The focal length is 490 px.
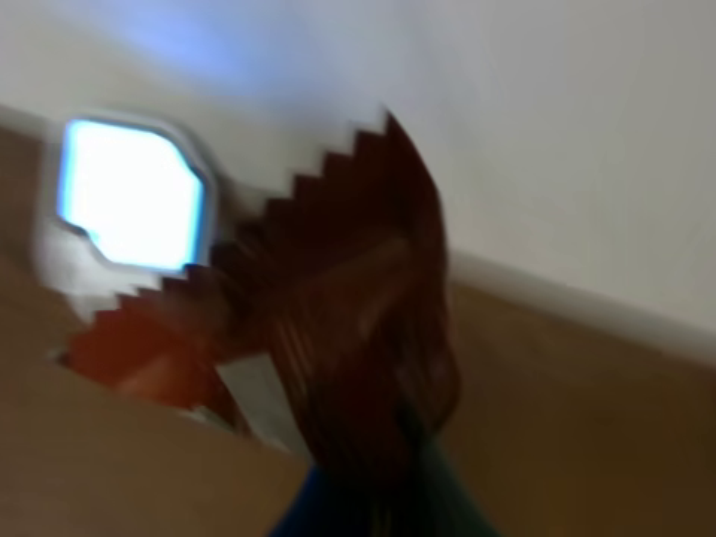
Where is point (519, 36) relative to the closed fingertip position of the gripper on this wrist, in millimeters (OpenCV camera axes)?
(97, -177, 197)

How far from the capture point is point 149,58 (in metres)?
0.345

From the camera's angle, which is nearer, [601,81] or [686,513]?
[601,81]

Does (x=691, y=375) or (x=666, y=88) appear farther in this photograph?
(x=691, y=375)

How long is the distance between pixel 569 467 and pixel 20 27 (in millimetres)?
603

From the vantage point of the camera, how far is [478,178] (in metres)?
0.412

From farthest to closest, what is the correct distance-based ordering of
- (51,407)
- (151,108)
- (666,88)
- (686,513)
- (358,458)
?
(686,513) > (151,108) > (51,407) > (666,88) > (358,458)

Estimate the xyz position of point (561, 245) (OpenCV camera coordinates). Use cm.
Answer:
(20.6, -2.3, 48.3)

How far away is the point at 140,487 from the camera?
0.345 metres

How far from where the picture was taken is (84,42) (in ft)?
1.113

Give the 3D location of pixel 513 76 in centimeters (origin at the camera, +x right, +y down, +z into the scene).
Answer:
(10.3, -12.7, 31.6)

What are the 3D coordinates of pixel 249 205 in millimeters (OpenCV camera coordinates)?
(-103, -60, 464)

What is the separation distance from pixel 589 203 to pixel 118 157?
1.250 ft

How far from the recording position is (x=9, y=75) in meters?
0.376

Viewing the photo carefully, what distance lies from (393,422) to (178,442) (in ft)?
1.094

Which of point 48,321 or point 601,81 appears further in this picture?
point 48,321

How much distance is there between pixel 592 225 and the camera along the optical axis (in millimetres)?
448

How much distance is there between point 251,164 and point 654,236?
1.255 ft

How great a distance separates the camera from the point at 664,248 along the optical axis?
0.464m

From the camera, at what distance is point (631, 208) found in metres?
0.419

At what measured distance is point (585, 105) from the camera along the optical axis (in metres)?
0.329

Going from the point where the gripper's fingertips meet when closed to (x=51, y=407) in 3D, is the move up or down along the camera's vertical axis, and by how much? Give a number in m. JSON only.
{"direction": "down", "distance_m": 0.063}

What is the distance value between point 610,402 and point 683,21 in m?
0.417

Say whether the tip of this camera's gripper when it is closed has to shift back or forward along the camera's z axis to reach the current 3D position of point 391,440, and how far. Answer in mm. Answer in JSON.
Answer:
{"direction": "back", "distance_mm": 21}

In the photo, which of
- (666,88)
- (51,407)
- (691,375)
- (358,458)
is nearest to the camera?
(358,458)

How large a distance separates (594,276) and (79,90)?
523mm

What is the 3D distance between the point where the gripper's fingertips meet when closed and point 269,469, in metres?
0.321
